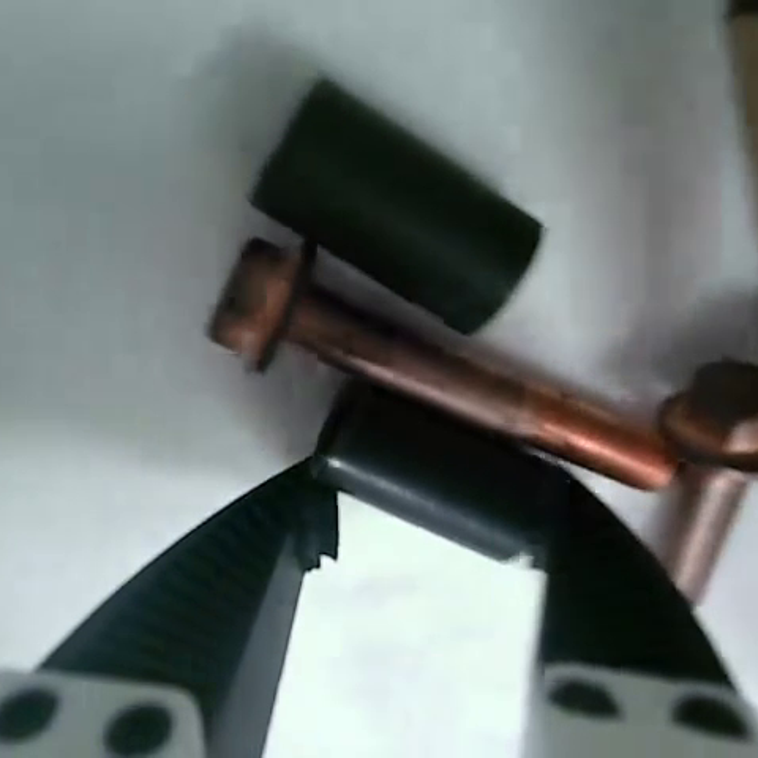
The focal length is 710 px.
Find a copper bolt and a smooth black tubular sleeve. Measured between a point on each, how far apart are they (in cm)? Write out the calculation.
Copper bolt: at (270, 303), depth ~ 10.8 cm
Smooth black tubular sleeve: at (348, 180), depth ~ 9.9 cm
Difference across the image ~ 2.0 cm
Depth difference = 10.8 - 9.9 = 0.9 cm
Straight-line distance = sqrt(difference across the image**2 + depth difference**2) = sqrt(2.0**2 + 0.9**2) = 2.2 cm
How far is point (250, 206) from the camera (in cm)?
10.9
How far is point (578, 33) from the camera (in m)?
0.098
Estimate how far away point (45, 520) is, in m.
0.140
